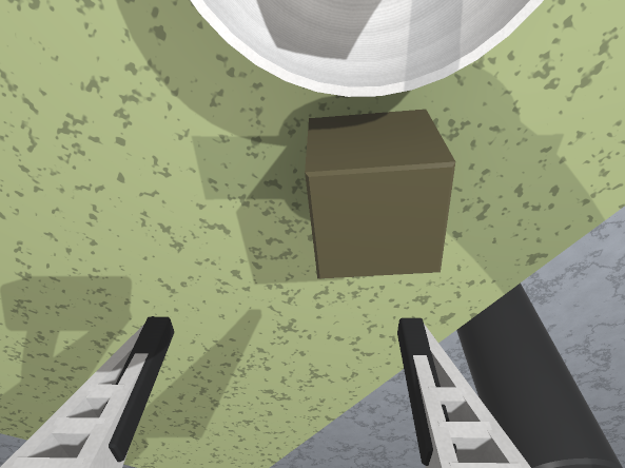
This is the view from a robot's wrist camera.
Find the real distance, not the image one, between the cube at (377, 193) and the surface at (408, 239). (Unit: m)
Answer:
0.023
Depth ordering question: the surface at (284, 84) in front of the cube at (377, 193) relative to the camera?
Answer:
No.
how far apart the surface at (575, 134) and the surface at (383, 389)
(Unit: m)
Answer:
1.806
From where this photo was taken, how far away is the surface at (575, 134)? (Unit: m)
Answer:
0.162
Estimate how far from the lens the surface at (408, 239) is. (Unit: m)
Answer:
0.139
is the camera less than 0.16 m away from the surface at (268, 32)
Answer:
Yes.
